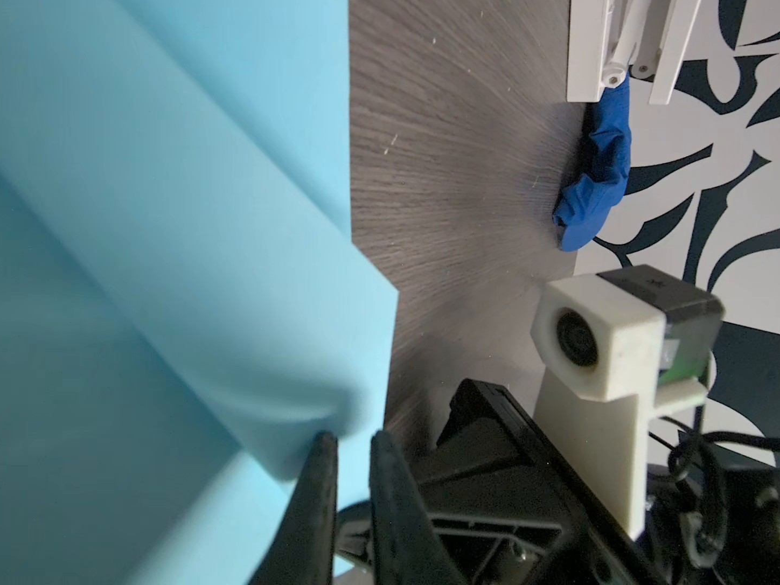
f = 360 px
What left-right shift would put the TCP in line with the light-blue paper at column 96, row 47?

left: 3.6 cm

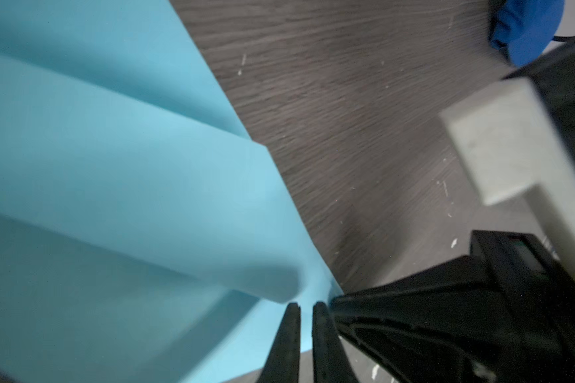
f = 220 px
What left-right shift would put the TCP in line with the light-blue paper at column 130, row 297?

left: 5.6 cm

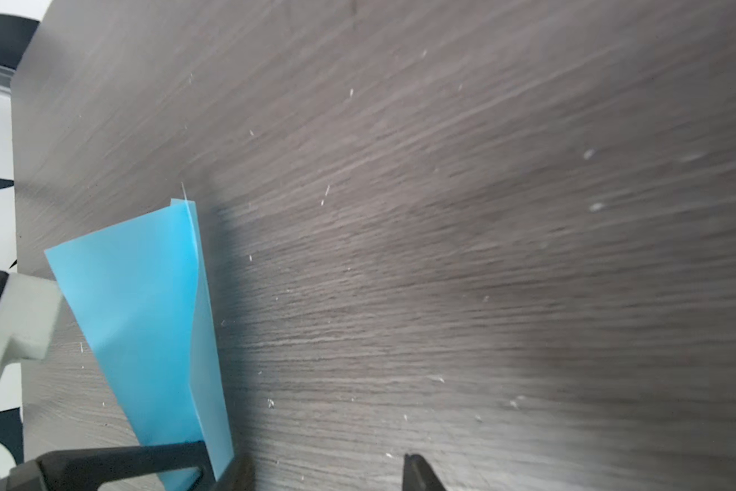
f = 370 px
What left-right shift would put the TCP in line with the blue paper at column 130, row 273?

left: 9.3 cm

